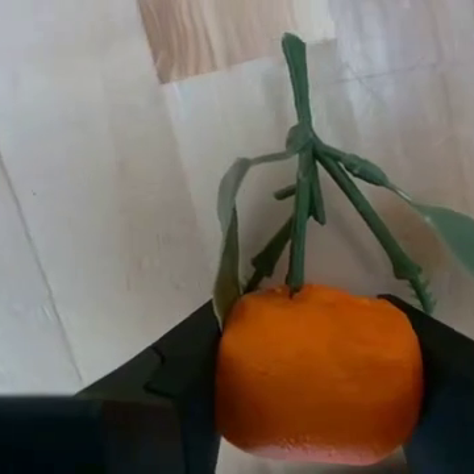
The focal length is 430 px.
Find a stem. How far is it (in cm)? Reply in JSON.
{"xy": [406, 269], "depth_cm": 10.9}
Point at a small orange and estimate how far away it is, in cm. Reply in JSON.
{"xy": [319, 374], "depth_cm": 7.6}
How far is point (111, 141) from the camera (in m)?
0.109
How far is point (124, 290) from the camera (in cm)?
11.6
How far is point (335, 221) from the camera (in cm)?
11.0
